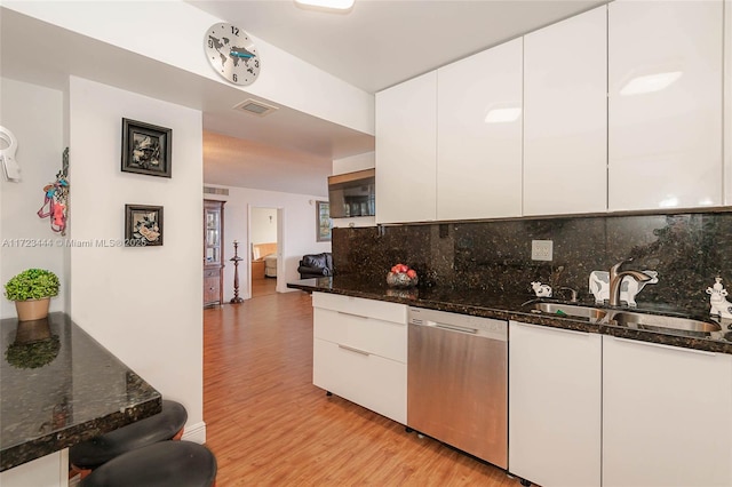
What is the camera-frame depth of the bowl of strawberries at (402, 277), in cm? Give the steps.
Edge pixels: (386, 278), (418, 278)
Actual size across the line of sight ≈ 25.0 cm
Size in pixels = 418 - 386 = 32 px
Focal length ≈ 330 px
Depth = focal length * actual size / size in pixels = 330 * 25.0 / 32 = 257.8 cm
